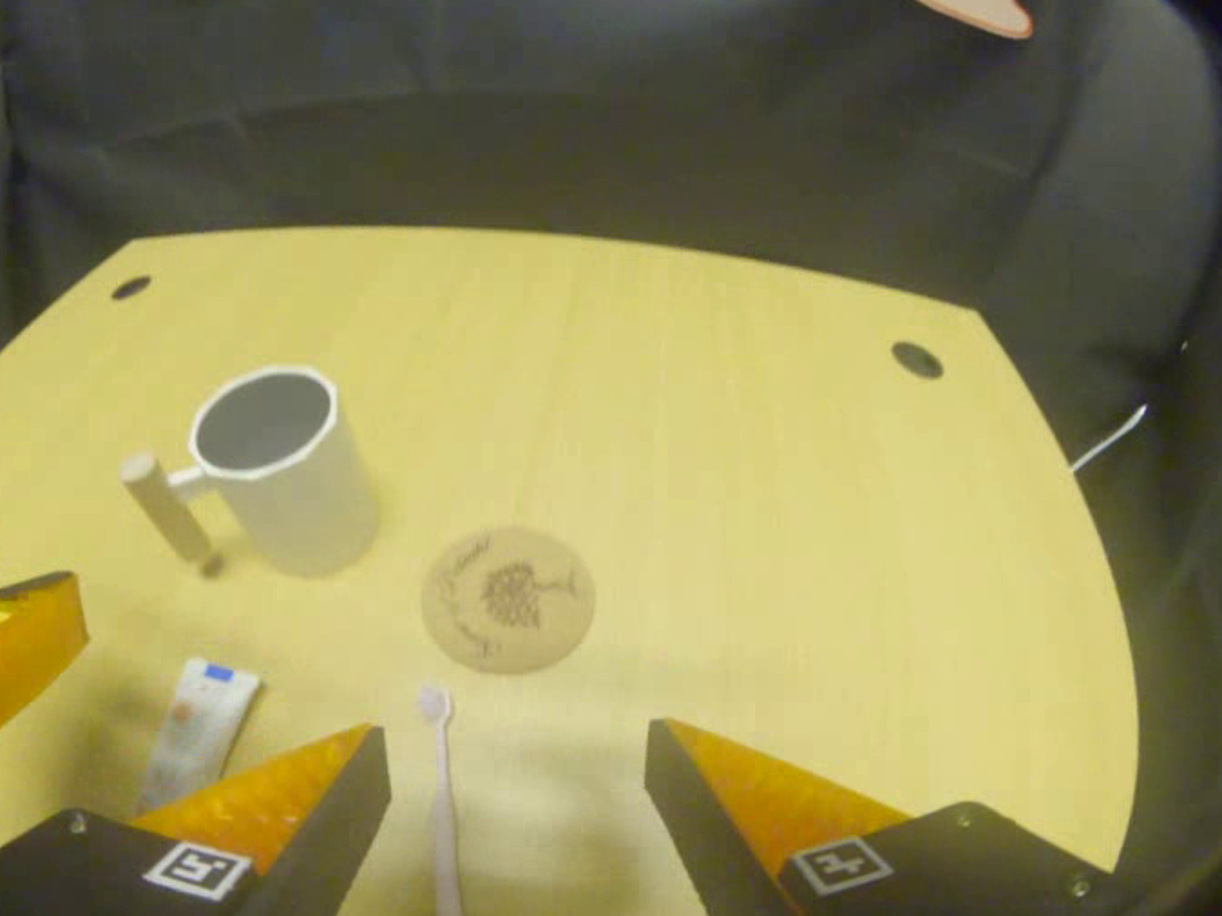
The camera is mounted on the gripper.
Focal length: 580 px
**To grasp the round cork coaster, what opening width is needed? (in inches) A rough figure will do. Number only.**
4

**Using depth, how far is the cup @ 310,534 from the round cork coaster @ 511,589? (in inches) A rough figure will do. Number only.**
5

